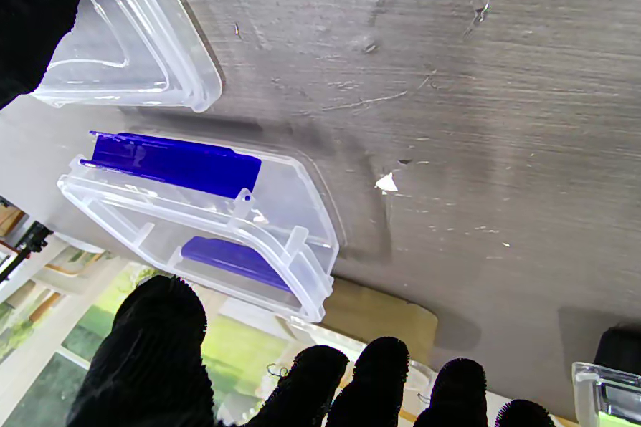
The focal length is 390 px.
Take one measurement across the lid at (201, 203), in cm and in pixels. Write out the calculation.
Real span ≈ 20.3 cm
Edges: (84, 159), (336, 255)
Apparent span = √((336 - 84)² + (255 - 159)²) = 270 px
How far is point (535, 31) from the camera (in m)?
0.129
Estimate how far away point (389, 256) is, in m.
0.313
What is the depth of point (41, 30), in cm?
15.2
